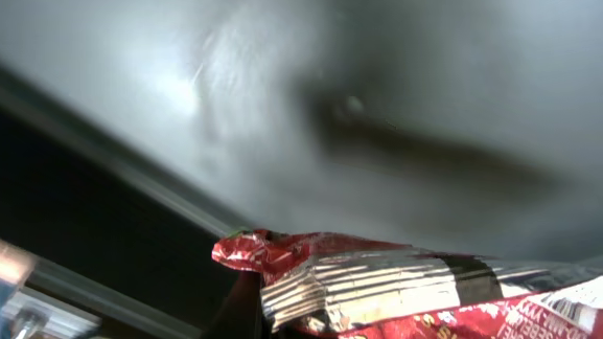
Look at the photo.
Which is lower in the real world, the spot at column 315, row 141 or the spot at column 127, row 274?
The spot at column 315, row 141

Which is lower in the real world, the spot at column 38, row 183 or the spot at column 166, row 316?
The spot at column 38, row 183

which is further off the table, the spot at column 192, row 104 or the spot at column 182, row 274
The spot at column 182, row 274

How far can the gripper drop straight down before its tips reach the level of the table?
Around 38 millimetres

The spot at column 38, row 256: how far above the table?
Around 40 millimetres

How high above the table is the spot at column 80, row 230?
Around 26 millimetres

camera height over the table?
Around 85 millimetres

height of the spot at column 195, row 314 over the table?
Around 35 millimetres

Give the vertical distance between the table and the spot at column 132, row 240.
Around 20 millimetres

